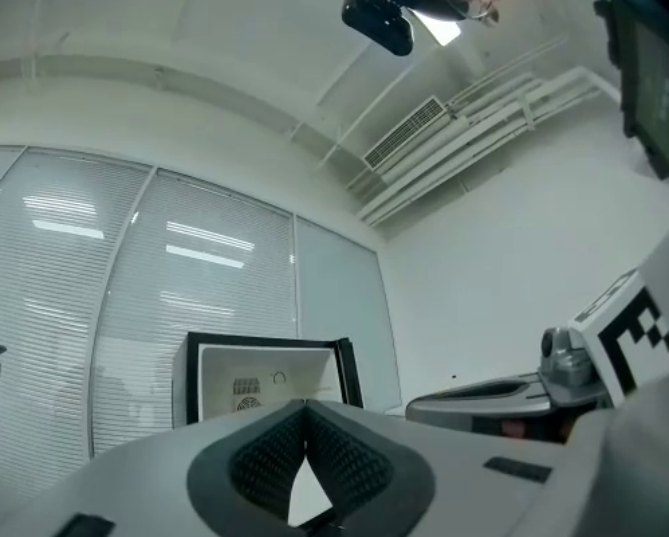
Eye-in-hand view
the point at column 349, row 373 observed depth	53 cm
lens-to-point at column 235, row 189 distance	136 cm
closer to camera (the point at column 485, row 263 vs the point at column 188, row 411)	The point at column 188, row 411
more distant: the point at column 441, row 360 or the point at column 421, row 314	The point at column 421, row 314
